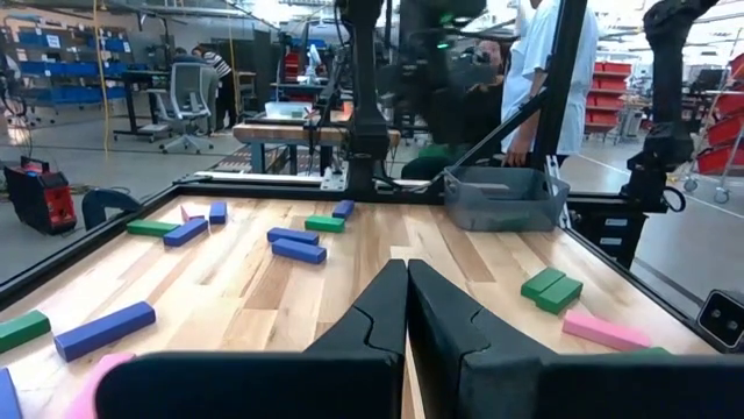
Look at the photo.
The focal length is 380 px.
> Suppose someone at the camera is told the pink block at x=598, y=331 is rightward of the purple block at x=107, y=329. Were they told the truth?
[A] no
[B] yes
B
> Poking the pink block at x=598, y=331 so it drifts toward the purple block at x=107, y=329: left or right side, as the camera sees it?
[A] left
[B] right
B
